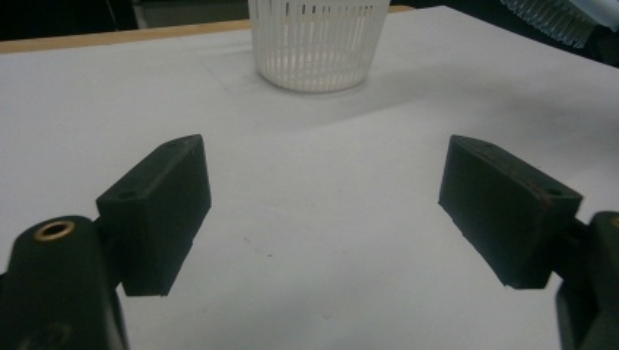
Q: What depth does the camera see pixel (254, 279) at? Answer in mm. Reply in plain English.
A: The estimated depth of pixel (254, 279) from the camera is 160 millimetres.
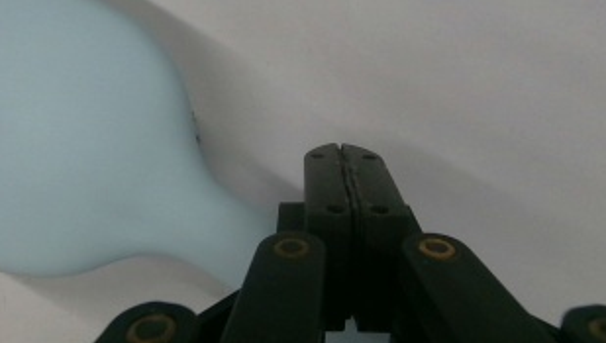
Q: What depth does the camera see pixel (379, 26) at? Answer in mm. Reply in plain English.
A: The estimated depth of pixel (379, 26) from the camera is 136 millimetres.
